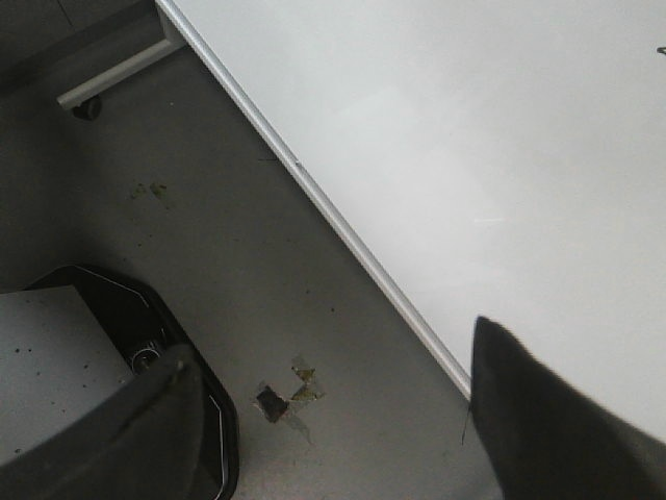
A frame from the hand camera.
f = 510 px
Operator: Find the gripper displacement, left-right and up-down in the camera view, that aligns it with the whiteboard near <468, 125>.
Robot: 9.2 cm to the right and 1.9 cm up.
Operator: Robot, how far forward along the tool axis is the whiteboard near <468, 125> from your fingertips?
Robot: About 26.5 cm.
